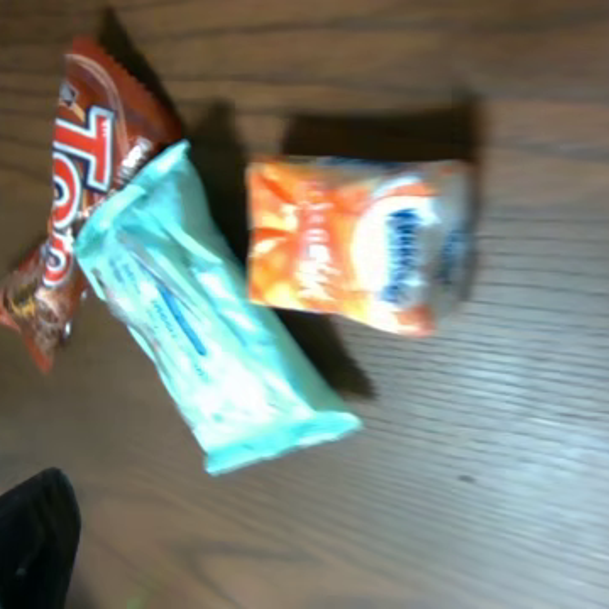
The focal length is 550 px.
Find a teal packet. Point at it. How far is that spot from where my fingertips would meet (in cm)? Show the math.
Where the fingertips would meet: pixel (337, 503), depth: about 9.5 cm
Teal packet: pixel (263, 408), depth: about 21.6 cm
Forward = object depth - fingertip depth = 21.6 - 9.5 = 12.1 cm
Right of the fingertips: about -2.9 cm
Down from the fingertips: about 0.7 cm
Total distance = sqrt(forward^2 + right^2 + down^2) = sqrt(12.1^2 + (-2.9)^2 + 0.7^2) = 12.5 cm
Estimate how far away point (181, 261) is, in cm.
19.9
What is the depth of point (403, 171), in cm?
15.4
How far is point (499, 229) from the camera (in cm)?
17.6
